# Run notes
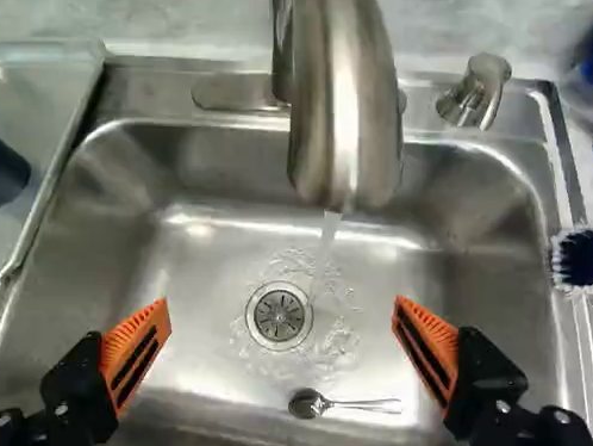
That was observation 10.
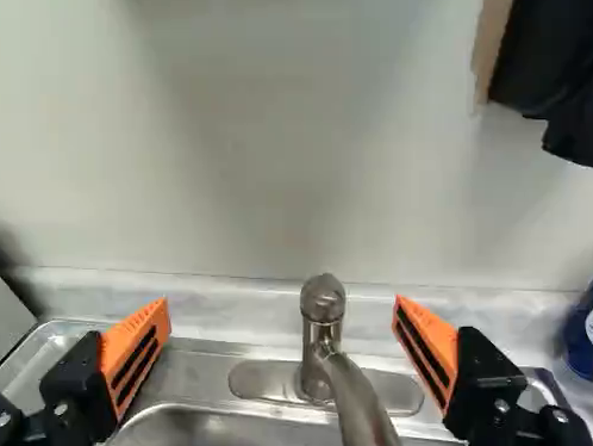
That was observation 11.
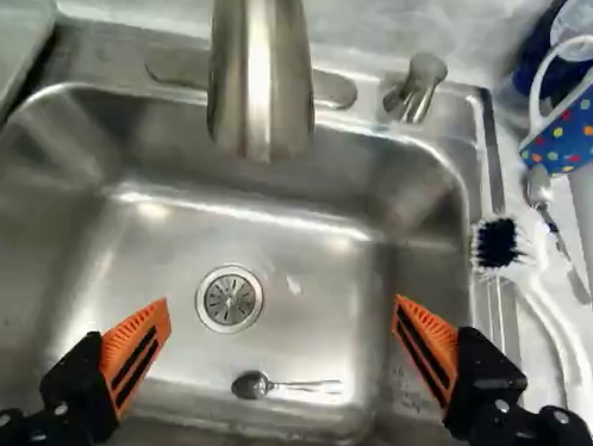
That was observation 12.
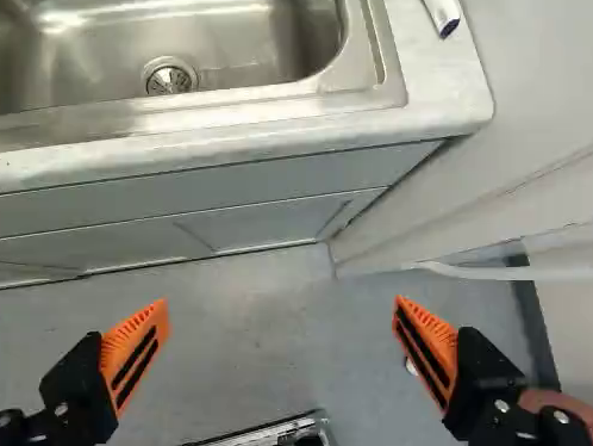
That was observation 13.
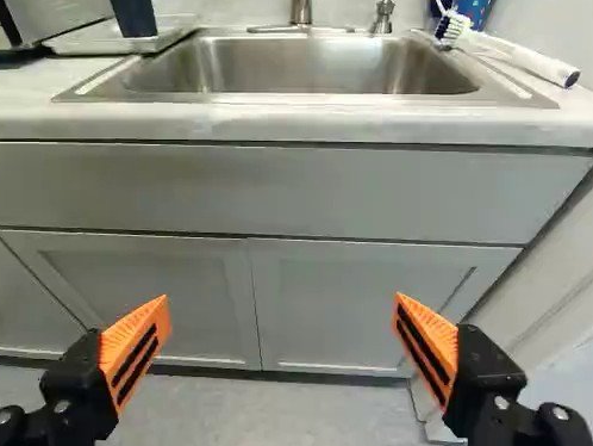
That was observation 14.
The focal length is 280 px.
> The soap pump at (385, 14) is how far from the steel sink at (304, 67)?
It's about 25.3 centimeters.
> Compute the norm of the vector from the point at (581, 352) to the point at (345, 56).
It comes to 72.0 centimeters.
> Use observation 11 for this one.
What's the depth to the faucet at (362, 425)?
The faucet at (362, 425) sits about 17.1 centimeters away.
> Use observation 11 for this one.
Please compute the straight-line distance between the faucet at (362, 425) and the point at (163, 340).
roughly 13.3 centimeters
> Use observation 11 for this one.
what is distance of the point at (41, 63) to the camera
It's roughly 29.2 centimeters from the lens.
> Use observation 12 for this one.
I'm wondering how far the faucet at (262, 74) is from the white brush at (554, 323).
I get 34.0 centimeters.
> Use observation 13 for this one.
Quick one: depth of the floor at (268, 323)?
It's 109.0 centimeters away.
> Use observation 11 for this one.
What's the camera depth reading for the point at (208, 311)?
About 44.5 centimeters.
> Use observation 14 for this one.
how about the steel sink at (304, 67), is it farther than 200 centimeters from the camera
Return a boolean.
false
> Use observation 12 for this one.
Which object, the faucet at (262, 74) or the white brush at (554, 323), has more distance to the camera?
Farther: the white brush
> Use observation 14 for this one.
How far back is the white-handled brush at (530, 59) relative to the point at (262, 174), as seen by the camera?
The white-handled brush at (530, 59) is farther by 7.0 centimeters.
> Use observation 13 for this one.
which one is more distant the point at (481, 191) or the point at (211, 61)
I think the point at (211, 61).
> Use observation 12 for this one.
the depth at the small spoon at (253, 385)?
I'd estimate 41.0 centimeters.
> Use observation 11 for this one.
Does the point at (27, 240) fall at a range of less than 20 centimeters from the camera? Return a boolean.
false
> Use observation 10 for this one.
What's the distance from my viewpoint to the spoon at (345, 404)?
About 40.7 centimeters from the camera.
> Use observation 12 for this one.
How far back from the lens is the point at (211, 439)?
I'd estimate 36.2 centimeters.
